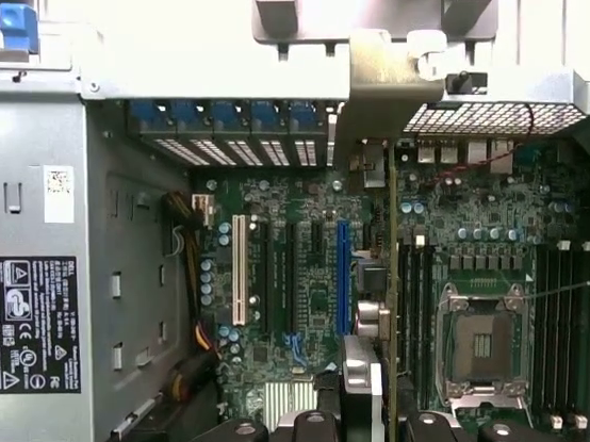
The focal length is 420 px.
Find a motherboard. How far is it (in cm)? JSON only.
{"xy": [493, 250], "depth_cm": 34.3}
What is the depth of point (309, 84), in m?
0.19
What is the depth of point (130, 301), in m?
0.24
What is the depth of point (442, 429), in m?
0.10
